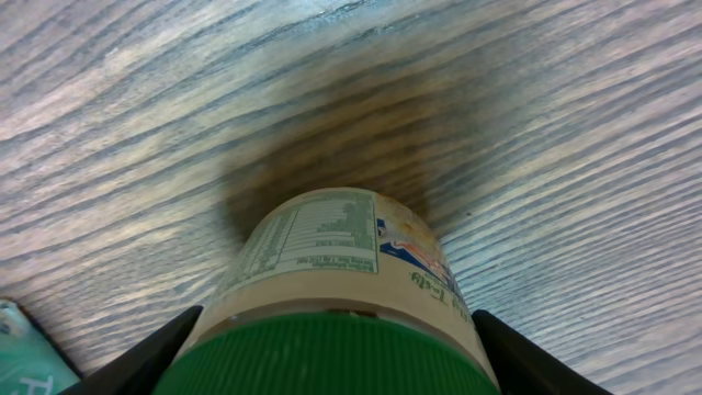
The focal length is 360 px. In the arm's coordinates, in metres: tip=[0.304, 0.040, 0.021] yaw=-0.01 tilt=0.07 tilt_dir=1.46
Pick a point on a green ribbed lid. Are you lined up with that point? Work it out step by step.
Green ribbed lid: at (323, 352)
Going straight down, the gripper lands at: (347, 265)
Error right in the image ≈ -0.004 m
Error up in the image ≈ 0.023 m (as if seen from straight overhead; perspective puts the point's pixel below the landing spot)
Image right, in the arm's axes = (cos(yaw), sin(yaw)) = (cos(-0.01), sin(-0.01)) = (1.000, -0.010)
Image up, in the arm's axes = (-sin(yaw), cos(yaw)) = (0.010, 1.000)
Move = error right · image right + error up · image up = -0.004 · (1.000, -0.010) + 0.023 · (0.010, 1.000) = (-0.004, 0.023) m
New position = tip + move = (0.304, 0.040) + (-0.004, 0.023) = (0.300, 0.063) m
Distance to move = √((-0.004)² + 0.023²) = 0.023 m
Lined up (within 0.02 m)? 0.023 ≥ 0.02, so no
